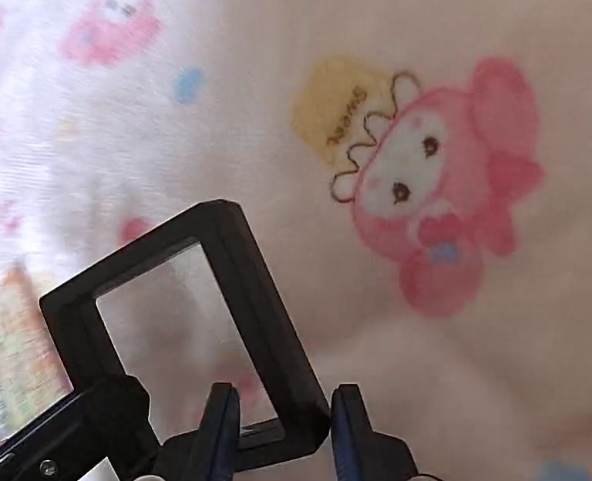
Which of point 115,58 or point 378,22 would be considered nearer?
point 378,22

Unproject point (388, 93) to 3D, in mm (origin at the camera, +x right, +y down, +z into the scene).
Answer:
(32, -51, 157)

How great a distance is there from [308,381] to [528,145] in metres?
0.096

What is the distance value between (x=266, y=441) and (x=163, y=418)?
64 millimetres

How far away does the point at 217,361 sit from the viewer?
0.154 metres

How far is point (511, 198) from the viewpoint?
133mm

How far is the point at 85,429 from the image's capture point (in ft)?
0.363

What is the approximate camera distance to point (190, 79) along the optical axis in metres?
0.201

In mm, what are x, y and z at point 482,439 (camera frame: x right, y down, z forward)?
(55, 57, 123)

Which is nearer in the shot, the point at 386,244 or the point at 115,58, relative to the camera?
the point at 386,244

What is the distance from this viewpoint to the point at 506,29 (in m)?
0.137

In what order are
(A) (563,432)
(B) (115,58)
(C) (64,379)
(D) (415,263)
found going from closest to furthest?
(A) (563,432)
(D) (415,263)
(C) (64,379)
(B) (115,58)

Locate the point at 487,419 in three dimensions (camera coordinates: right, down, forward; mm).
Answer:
(56, 51, 123)

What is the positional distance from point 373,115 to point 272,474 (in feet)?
0.418

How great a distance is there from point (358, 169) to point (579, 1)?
0.328ft

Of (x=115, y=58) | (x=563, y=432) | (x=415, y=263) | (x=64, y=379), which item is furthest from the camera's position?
(x=115, y=58)

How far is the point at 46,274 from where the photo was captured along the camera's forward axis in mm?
215

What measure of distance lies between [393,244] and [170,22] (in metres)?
0.160

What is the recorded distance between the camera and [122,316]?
0.178m

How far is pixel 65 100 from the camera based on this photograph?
0.244 m

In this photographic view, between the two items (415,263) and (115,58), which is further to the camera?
(115,58)

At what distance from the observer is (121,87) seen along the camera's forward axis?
0.222 meters

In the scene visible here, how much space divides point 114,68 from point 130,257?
15.4cm
